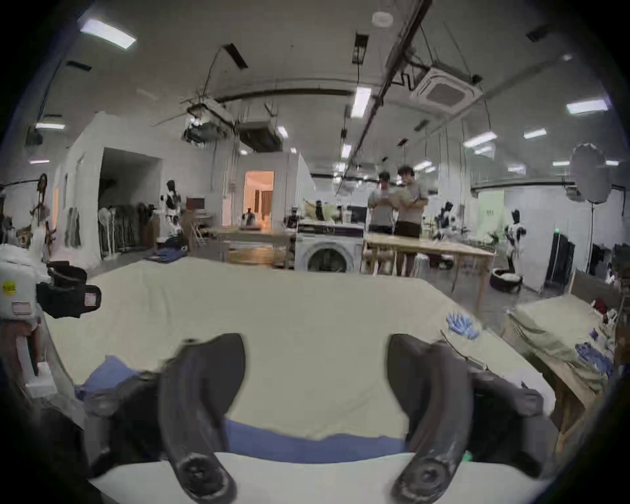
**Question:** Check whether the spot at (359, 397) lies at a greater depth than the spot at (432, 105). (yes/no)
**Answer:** No.

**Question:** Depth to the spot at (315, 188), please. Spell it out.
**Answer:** Nine hundred six centimetres.

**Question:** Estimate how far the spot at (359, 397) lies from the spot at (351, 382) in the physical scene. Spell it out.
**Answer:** Five centimetres.

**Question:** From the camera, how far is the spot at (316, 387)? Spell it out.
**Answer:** Thirty-four centimetres.

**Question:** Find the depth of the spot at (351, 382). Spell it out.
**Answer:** Thirty-six centimetres.

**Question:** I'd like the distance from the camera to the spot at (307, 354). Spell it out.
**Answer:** Forty-five centimetres.

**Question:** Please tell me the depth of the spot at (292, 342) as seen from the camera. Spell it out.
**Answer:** Forty-nine centimetres.

